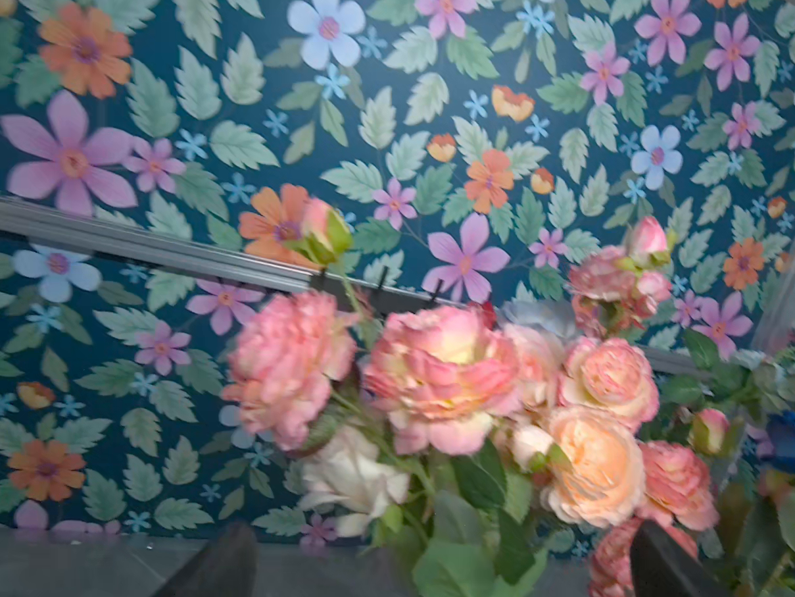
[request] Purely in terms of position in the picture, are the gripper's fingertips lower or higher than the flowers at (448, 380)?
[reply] lower
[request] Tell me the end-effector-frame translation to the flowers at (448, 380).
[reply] 0.1 cm left, 2.7 cm down, 8.8 cm forward
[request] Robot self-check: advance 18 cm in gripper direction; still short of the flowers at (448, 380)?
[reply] nope
